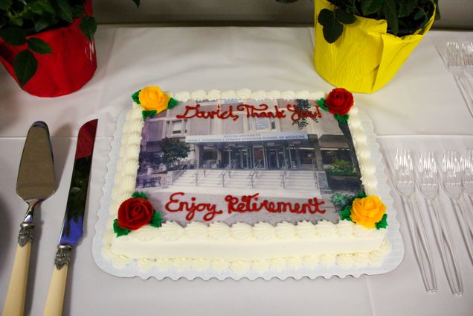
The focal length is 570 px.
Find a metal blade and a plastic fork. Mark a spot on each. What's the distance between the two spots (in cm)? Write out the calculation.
Metal blade: at (79, 185), depth ≈ 63.1 cm
Plastic fork: at (439, 220), depth ≈ 62.1 cm
Difference in the image plane ≈ 39.5 cm
Depth difference = 63.1 - 62.1 = 1.0 cm
Total distance = √(difference in the image plane² + depth difference²) = √(39.5² + 1.0²) = 39.5 cm
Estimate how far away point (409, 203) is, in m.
0.632
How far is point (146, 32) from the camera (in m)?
0.814
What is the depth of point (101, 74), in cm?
75.0
